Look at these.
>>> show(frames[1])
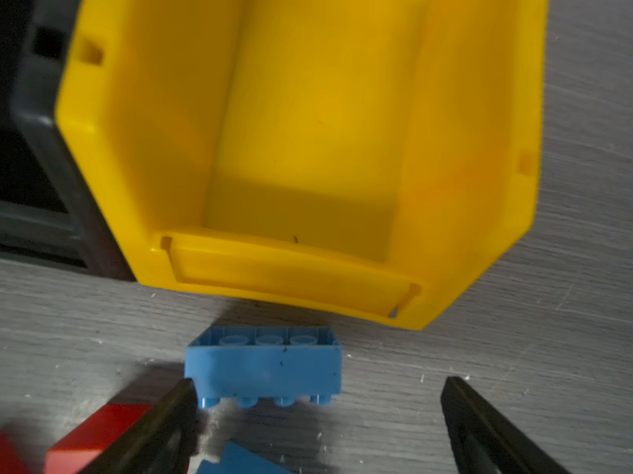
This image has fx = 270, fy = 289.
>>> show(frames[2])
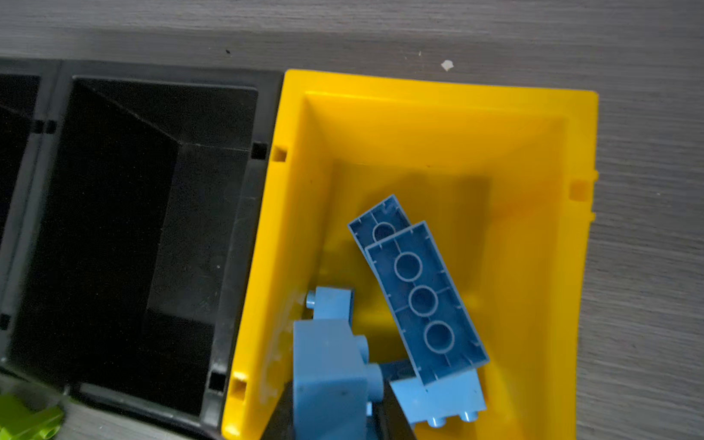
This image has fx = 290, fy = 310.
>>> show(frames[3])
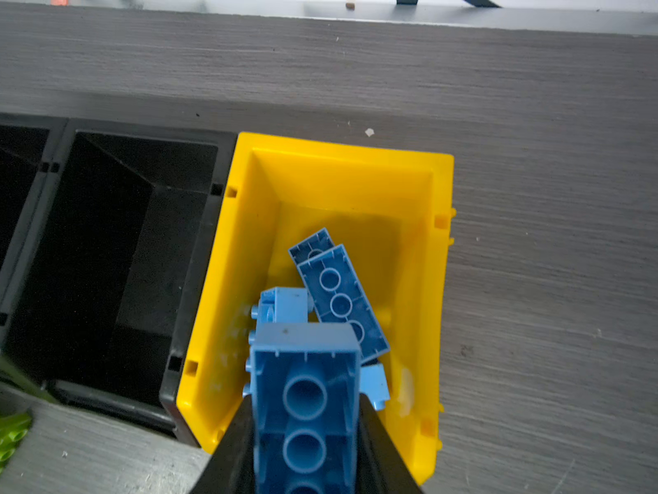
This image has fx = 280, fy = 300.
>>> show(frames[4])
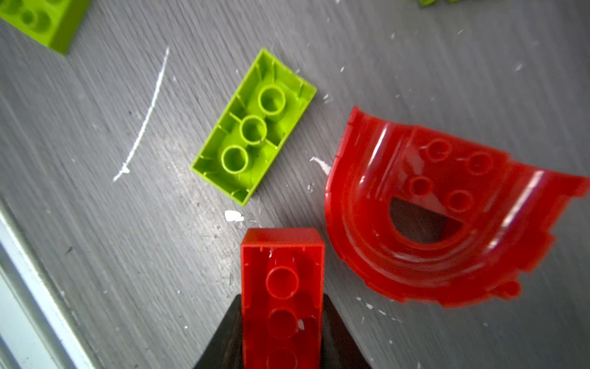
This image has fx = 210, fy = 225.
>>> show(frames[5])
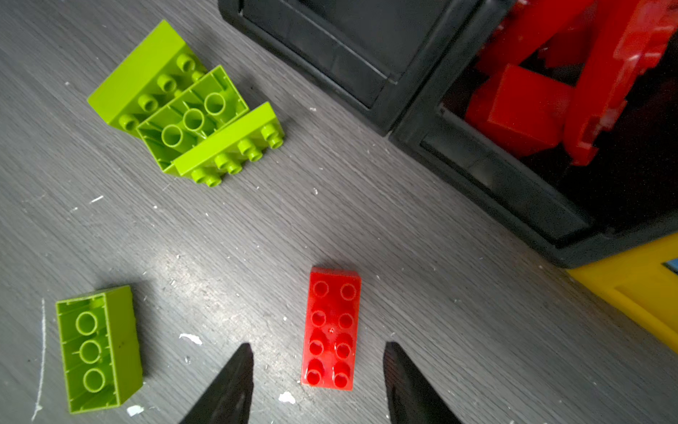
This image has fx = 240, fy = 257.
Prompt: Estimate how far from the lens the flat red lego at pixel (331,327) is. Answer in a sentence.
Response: The camera is 14.4 centimetres from the flat red lego at pixel (331,327).

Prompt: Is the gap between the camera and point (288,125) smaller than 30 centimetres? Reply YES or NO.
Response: YES.

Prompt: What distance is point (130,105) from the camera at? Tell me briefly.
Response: Estimated at 13.5 centimetres.

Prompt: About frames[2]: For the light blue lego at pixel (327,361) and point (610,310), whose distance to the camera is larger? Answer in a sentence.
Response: Point (610,310) sits farther back.

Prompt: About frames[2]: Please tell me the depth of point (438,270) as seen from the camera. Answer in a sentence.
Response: That's 13.8 centimetres.

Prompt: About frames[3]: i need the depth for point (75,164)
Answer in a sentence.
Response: Point (75,164) sits about 17.1 centimetres away.

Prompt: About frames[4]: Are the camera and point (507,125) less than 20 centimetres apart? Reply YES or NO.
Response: YES.

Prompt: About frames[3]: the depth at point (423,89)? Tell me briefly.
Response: 25.5 centimetres.

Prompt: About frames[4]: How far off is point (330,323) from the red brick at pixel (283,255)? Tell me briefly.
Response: Roughly 2.8 centimetres.

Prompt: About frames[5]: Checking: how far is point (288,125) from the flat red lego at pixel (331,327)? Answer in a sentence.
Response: The distance is about 12.6 centimetres.

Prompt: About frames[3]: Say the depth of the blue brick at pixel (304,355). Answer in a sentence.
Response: The camera is 7.9 centimetres from the blue brick at pixel (304,355).

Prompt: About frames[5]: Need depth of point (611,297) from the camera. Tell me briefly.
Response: 13.3 centimetres, roughly.

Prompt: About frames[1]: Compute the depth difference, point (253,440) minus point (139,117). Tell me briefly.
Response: About 6.1 centimetres further away.

